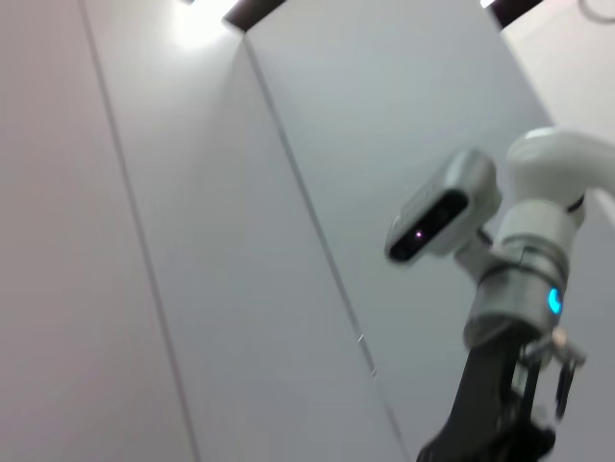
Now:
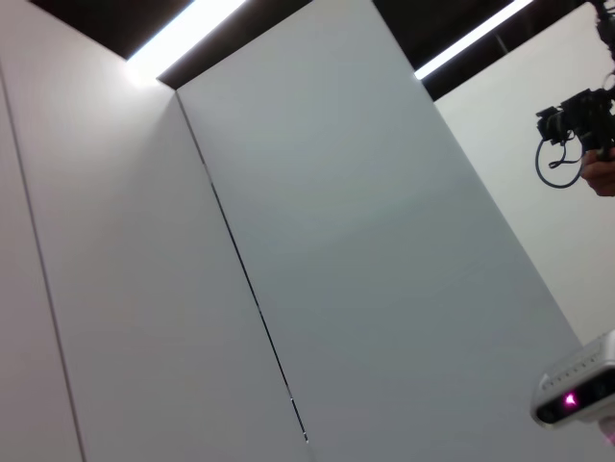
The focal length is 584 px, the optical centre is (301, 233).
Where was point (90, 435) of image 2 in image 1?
[178, 373]
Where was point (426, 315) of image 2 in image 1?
hidden
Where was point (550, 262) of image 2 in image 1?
out of view
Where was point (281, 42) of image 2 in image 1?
out of view
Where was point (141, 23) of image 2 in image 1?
out of view
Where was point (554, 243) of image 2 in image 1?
out of view
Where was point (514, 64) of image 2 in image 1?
out of view
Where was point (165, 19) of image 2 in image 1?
out of view
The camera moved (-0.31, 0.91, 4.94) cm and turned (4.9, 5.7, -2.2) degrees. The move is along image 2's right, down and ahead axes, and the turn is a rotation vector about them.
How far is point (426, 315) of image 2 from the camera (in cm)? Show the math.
Same point in image 1: hidden, so can't triangulate
Estimated depth ≈ 86.5 cm
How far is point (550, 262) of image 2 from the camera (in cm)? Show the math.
Same point in image 1: out of view, so can't triangulate
Estimated depth ≈ 246.0 cm
